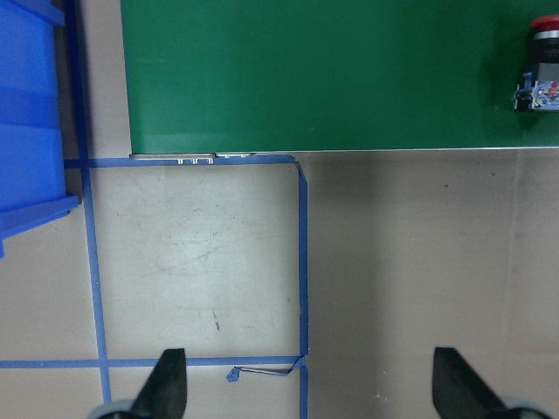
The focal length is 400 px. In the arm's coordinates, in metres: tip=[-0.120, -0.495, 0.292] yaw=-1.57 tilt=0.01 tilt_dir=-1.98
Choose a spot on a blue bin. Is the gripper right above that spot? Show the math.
Blue bin: at (33, 200)
Going straight down, the gripper lands at: (291, 230)
Gap right in the image ≈ -0.248 m
Gap up in the image ≈ 0.045 m
Image right, in the arm's axes = (cos(yaw), sin(yaw)) = (cos(-1.57), sin(-1.57)) = (0.001, -1.000)
Image up, in the arm's axes = (-sin(yaw), cos(yaw)) = (1.000, 0.001)
Move = gap right · image right + gap up · image up = -0.248 · (0.001, -1.000) + 0.045 · (1.000, 0.001) = (0.045, 0.248) m
New position = tip + move = (-0.120, -0.495) + (0.045, 0.248) = (-0.075, -0.247) m
Length of the move = √(0.045² + 0.248²) = 0.252 m
Lined up (within 0.02 m)? 0.252 ≥ 0.02, so no
